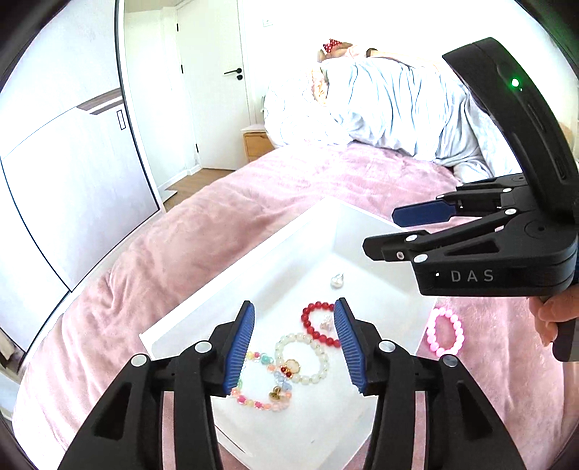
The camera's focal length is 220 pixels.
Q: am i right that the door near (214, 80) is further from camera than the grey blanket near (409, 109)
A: Yes.
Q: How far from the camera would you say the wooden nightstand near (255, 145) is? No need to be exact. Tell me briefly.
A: That's 52 in.
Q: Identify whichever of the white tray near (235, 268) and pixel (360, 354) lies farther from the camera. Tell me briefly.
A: It would be the white tray near (235, 268).
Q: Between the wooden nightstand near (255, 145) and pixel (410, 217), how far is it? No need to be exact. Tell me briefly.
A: Around 54 in.
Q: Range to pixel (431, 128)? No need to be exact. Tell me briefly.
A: Around 25 in.
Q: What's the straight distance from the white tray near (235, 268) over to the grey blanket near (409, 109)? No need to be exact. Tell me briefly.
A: approx 34 in
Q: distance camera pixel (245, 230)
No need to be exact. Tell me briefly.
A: Maybe 16 in.
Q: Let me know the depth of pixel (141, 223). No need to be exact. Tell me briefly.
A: Estimated at 53 in.
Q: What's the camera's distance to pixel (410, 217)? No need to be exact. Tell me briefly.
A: 7 in from the camera.
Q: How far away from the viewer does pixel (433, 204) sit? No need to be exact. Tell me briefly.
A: Close to 6 in.
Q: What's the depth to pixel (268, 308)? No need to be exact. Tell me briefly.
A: Around 11 in.
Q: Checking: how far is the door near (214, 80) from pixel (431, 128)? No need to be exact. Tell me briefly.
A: Estimated: 72 in.
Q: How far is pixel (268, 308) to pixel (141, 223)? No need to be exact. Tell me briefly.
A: It comes to 60 in.
